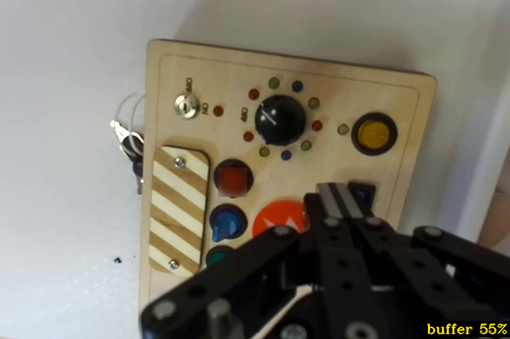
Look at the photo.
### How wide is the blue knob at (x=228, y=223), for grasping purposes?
~0.022 m

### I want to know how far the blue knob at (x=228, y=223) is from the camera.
~0.200 m

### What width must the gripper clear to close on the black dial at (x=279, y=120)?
~0.026 m

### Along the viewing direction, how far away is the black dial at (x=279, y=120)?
~0.174 m

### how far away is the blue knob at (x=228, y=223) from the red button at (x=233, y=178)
~0.026 m

